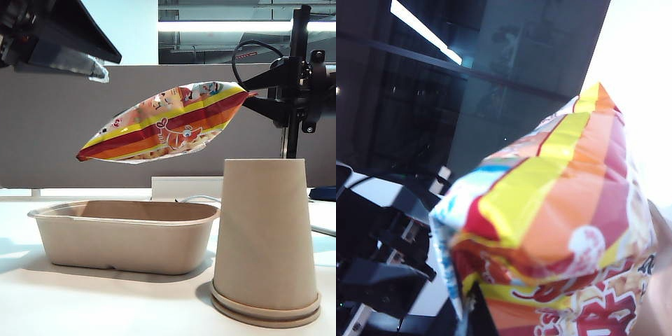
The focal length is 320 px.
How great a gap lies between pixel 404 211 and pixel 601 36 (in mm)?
556

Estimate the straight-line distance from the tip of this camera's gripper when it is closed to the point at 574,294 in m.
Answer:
0.033

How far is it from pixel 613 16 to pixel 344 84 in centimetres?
288.7

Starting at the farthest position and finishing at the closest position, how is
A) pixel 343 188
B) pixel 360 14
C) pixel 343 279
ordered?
1. pixel 360 14
2. pixel 343 188
3. pixel 343 279

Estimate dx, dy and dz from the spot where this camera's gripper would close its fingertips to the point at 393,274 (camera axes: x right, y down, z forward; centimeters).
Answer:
(-7.0, 4.2, 13.8)

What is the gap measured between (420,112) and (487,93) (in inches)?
27.05

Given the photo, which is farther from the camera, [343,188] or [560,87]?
[560,87]

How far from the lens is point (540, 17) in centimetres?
268.8

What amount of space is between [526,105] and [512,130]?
26.5cm

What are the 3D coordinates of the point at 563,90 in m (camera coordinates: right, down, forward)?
(0.533, -0.697, 2.858)

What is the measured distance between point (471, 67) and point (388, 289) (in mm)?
2777

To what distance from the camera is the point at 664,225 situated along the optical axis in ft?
0.745

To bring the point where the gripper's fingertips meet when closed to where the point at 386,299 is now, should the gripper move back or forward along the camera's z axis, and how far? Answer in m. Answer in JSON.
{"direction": "forward", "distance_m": 0.156}

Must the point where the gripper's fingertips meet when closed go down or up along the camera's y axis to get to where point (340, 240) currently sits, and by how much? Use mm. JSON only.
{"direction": "down", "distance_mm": 26}

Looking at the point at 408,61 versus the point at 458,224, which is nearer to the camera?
the point at 458,224

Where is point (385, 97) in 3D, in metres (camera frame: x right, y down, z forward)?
(-1.129, -0.669, 3.006)

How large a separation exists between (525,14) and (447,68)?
32.18 inches

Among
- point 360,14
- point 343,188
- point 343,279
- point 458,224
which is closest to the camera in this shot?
point 458,224

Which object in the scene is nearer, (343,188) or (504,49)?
(343,188)

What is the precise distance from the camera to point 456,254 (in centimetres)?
8.1

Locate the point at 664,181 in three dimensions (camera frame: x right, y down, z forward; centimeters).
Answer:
(15.8, 1.3, 32.0)

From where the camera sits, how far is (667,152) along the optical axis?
327mm

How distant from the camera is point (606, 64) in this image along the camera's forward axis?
57.9cm

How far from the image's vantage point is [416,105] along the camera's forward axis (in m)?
3.033

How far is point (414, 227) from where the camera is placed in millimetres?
297

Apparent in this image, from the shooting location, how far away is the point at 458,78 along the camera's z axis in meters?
2.911

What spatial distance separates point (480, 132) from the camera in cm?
298.6
